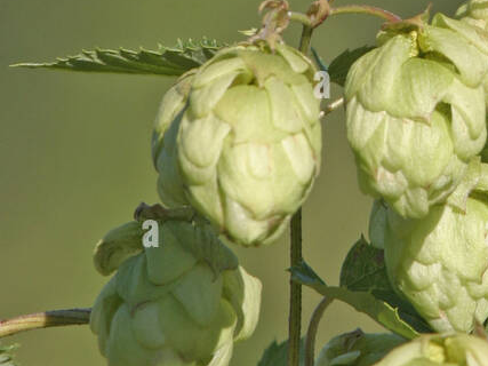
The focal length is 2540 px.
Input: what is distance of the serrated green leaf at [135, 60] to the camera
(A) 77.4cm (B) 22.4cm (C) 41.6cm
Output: C
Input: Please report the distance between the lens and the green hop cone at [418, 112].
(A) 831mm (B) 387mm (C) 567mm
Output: B
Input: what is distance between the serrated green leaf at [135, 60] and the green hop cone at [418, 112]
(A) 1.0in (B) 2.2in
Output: B
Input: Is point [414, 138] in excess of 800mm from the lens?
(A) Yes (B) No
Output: B
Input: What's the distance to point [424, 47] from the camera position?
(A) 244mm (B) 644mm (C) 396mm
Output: C
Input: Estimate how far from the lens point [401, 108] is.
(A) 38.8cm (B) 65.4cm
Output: A
